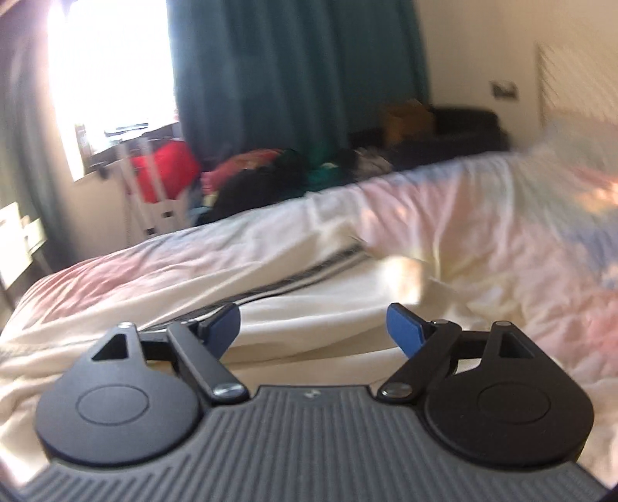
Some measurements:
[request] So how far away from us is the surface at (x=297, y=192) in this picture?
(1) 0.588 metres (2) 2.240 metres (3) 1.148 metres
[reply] (3)
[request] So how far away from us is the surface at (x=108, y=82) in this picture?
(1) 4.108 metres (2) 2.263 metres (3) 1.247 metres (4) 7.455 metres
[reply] (3)
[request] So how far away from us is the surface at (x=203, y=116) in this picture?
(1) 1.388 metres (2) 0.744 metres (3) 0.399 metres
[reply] (1)
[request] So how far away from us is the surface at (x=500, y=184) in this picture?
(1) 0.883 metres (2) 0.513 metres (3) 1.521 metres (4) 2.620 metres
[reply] (2)
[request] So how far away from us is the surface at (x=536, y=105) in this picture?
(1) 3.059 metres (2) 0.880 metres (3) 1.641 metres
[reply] (2)
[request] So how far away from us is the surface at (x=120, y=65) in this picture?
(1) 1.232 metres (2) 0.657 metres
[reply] (1)
